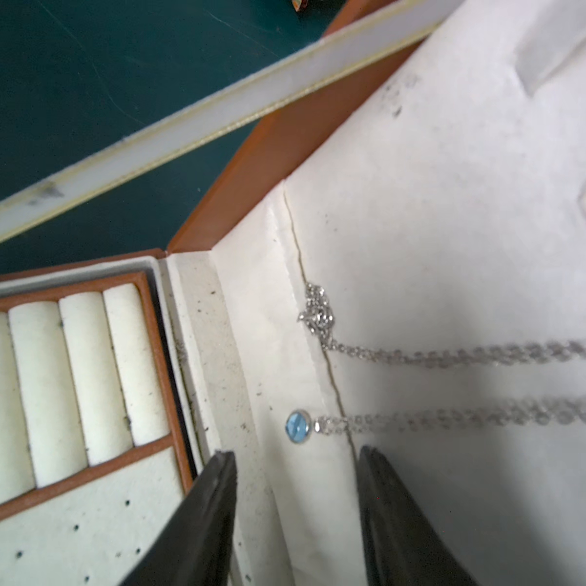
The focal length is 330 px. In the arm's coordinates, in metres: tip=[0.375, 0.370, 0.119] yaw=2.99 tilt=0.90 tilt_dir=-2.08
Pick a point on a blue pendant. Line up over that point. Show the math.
Blue pendant: pixel (297, 426)
Going straight down, the gripper lands at: (249, 455)
Error right in the image ~ 0.007 m
Error up in the image ~ 0.012 m
Image right, in the arm's axes = (cos(yaw), sin(yaw)) = (cos(2.99), sin(2.99)) = (-0.989, 0.151)
Image up, in the arm's axes = (-sin(yaw), cos(yaw)) = (-0.151, -0.989)
Move = error right * image right + error up * image up = 0.007 * (-0.989, 0.151) + 0.012 * (-0.151, -0.989) = (-0.009, -0.011) m
Goal = tip + move = (0.375, 0.370) + (-0.009, -0.011) = (0.366, 0.359) m
Distance to move = sqrt((-0.009)**2 + (-0.011)**2) = 0.014 m
Lined up before the move (within 0.02 m)? 0.014 < 0.02, so yes
